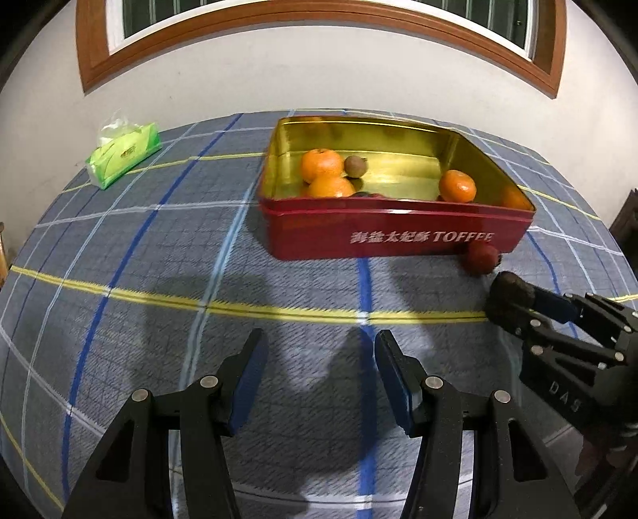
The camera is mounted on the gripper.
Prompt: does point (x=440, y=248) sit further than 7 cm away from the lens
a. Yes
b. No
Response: a.

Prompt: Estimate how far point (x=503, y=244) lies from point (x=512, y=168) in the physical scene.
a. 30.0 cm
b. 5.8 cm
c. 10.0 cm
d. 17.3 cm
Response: a.

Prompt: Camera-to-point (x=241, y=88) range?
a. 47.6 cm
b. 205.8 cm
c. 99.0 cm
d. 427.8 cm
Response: a.

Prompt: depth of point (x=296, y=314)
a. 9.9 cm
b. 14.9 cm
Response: b.

